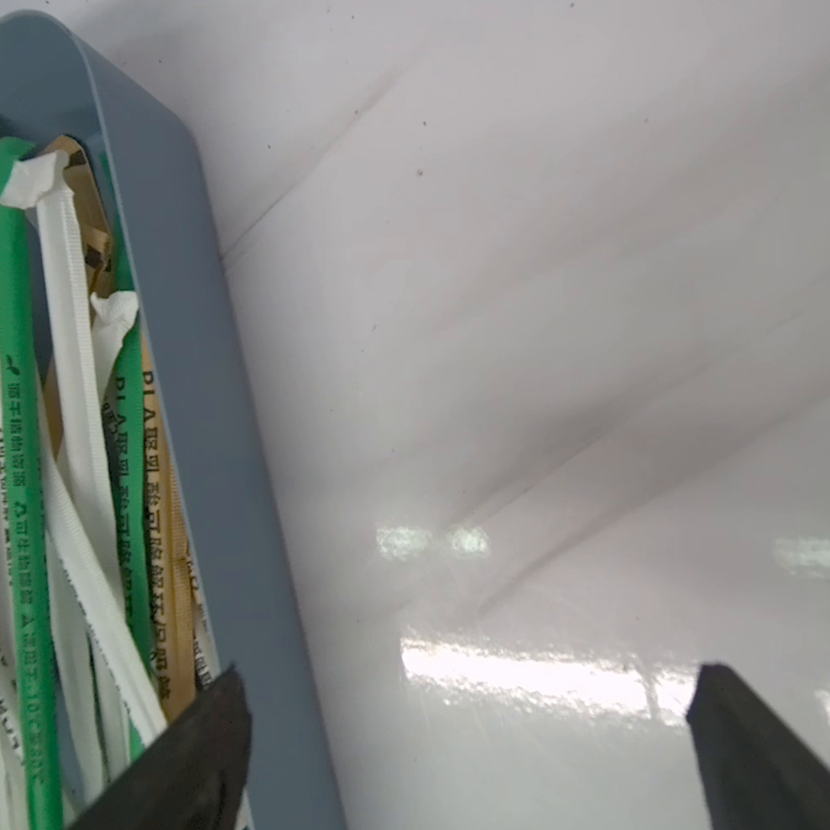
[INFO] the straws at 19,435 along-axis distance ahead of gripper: 6.9 cm
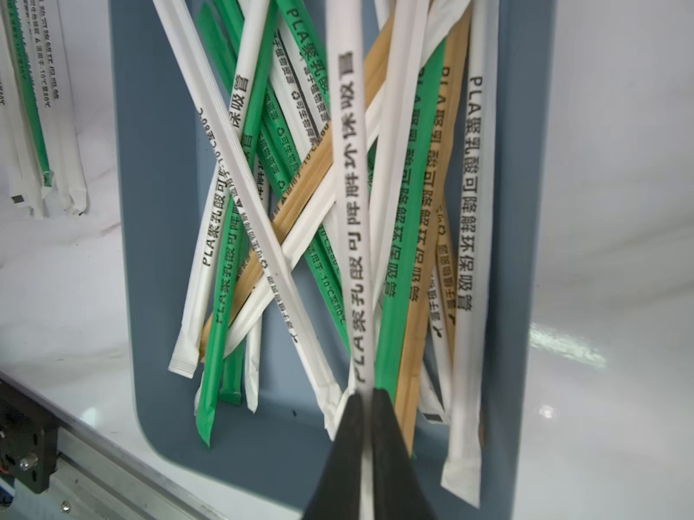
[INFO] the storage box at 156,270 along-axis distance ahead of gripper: 7.4 cm
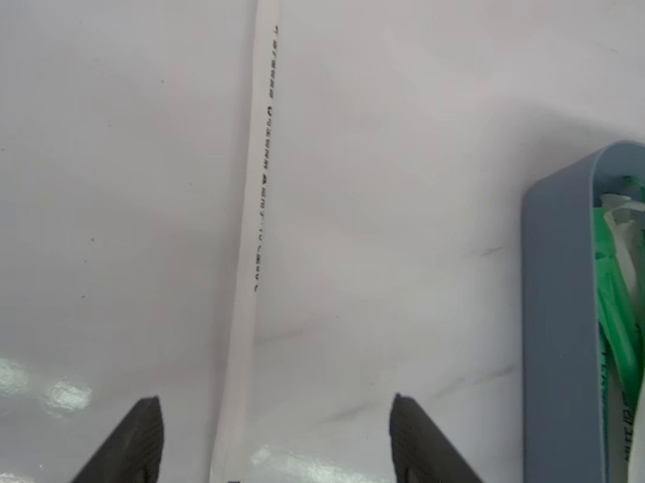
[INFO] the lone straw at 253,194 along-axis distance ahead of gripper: 8.7 cm
